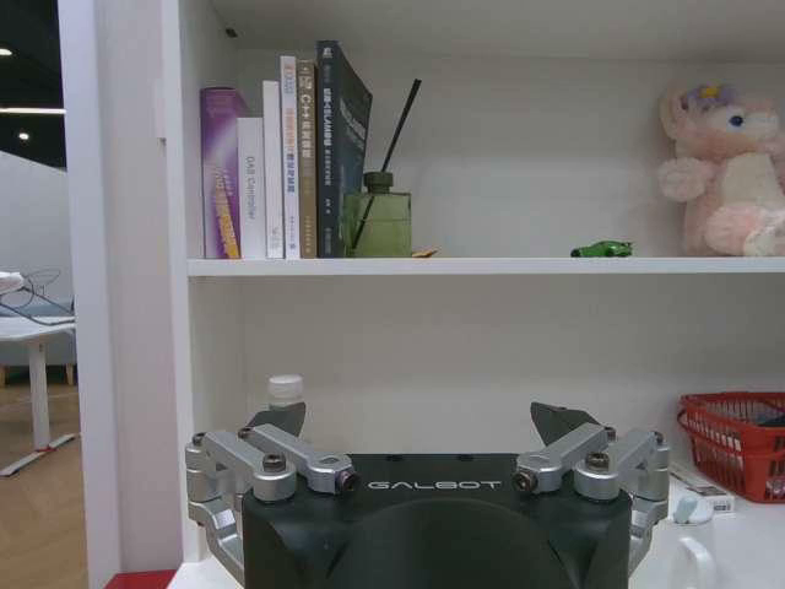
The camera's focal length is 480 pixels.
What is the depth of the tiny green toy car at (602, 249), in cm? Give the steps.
Real size ~ 7.5 cm
Opposite edges: (575, 249), (632, 249)
Size in the image = 632 - 575 = 57 px
Distance = focal length * real size / size in the image = 480 * 7.5 / 57 = 63.2 cm
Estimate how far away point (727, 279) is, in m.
0.82
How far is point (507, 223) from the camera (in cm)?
79.2
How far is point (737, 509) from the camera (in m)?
0.67
